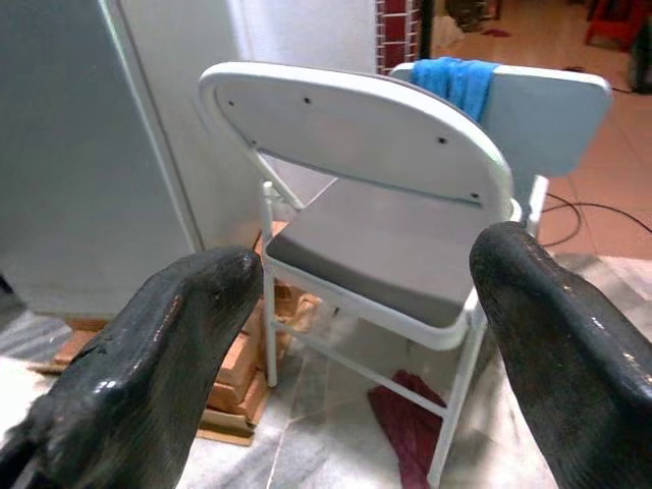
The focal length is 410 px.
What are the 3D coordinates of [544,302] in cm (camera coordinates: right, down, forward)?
(3.8, 1.1, 7.1)

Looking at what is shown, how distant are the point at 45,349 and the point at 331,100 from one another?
3.741 ft

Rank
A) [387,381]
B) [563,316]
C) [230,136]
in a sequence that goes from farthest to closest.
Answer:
1. [387,381]
2. [230,136]
3. [563,316]

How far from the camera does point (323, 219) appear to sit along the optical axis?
2.307 ft

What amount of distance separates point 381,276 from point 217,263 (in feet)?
1.724

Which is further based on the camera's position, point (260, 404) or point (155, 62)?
point (260, 404)

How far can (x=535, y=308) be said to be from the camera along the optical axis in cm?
7.4

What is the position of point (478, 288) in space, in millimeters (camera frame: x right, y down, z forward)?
(36, 12, 99)

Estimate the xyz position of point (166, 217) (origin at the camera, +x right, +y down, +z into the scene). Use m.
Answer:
(-0.245, -0.033, 0.634)

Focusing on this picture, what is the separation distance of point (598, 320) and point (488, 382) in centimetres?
90.6

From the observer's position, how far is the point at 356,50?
81.1cm

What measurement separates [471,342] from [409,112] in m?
0.344

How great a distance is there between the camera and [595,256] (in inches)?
45.58

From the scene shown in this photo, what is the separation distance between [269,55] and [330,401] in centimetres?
74.0

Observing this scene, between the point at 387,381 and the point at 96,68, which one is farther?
the point at 387,381

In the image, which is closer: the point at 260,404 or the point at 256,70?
the point at 256,70

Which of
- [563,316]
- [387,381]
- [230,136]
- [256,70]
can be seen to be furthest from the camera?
[387,381]

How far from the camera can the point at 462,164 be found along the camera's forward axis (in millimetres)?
370

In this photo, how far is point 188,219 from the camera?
70.2cm

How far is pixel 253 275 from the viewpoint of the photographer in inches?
4.02

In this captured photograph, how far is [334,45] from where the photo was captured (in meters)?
0.815

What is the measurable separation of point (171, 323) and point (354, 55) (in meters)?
0.846

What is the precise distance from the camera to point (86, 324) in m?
1.039
